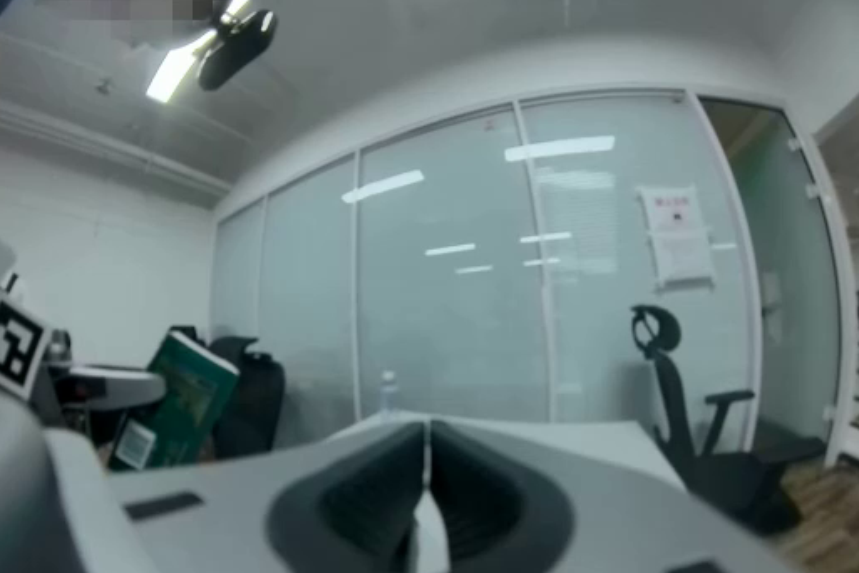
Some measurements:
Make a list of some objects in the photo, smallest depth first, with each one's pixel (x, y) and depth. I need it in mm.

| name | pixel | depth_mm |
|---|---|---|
| clear plastic bottle | [389, 387] | 751 |
| black office chair | [246, 426] | 756 |

